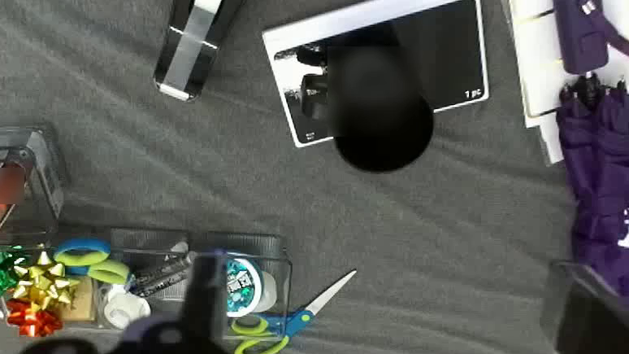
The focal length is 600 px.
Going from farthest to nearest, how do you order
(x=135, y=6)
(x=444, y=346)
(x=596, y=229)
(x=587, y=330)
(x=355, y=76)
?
(x=444, y=346)
(x=596, y=229)
(x=135, y=6)
(x=355, y=76)
(x=587, y=330)

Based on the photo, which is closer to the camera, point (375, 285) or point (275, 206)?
point (275, 206)

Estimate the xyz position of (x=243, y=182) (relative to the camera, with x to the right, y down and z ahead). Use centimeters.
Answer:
(-7.9, 0.7, 65.8)

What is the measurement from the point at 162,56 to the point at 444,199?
343 mm

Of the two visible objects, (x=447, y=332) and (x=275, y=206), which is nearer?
(x=275, y=206)

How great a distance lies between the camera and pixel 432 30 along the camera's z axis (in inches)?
22.25

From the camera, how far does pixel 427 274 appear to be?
2.405 feet

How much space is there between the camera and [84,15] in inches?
21.97

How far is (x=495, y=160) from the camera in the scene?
0.649 m

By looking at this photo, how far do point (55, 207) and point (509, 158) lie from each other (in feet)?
1.596

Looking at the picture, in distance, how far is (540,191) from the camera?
0.670m

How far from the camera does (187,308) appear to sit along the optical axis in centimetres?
12.6

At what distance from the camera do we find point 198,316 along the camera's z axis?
4.81 inches

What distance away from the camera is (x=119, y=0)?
1.813 ft

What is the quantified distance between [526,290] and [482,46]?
33.1 cm

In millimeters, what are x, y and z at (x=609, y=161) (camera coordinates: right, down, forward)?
(278, -14, 584)

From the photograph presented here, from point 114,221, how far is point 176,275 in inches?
3.74

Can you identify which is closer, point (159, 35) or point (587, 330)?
point (587, 330)

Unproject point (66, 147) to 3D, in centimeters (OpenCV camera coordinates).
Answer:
(-26.6, -3.1, 62.7)

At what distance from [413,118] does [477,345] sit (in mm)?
403

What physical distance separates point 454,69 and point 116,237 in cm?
41.5

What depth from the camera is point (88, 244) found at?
25.05 inches

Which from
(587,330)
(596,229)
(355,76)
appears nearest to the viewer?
(587,330)
